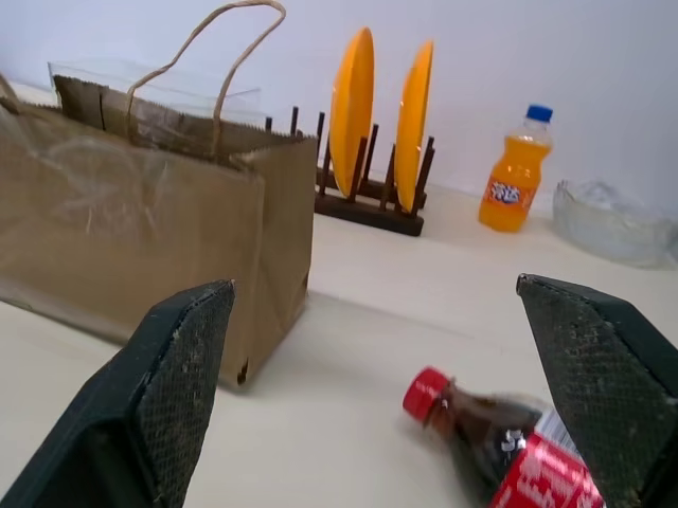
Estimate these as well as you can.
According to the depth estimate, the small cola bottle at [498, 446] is 8 inches from the camera.
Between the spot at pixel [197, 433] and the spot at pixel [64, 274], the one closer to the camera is the spot at pixel [197, 433].
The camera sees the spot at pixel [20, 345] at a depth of 9 inches.
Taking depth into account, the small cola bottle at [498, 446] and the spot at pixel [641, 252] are 19 inches apart.
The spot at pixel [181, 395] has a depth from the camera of 3 inches.
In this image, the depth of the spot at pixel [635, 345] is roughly 3 inches.
